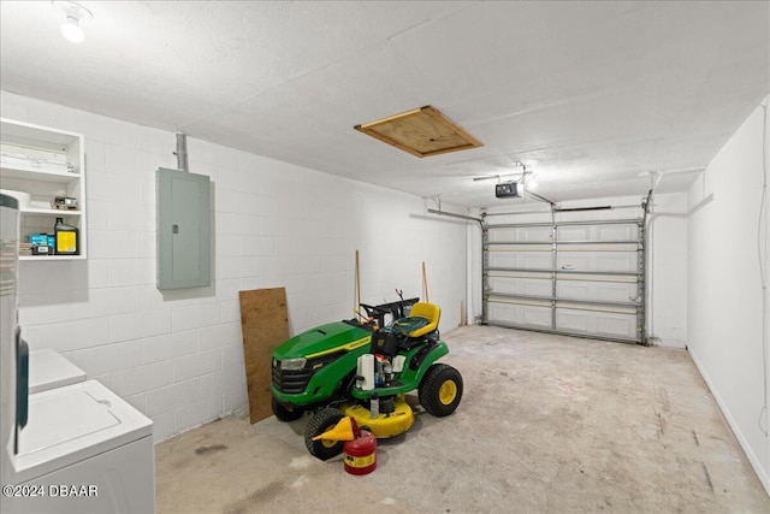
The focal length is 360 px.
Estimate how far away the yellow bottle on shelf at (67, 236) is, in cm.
216.6
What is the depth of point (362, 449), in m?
2.371
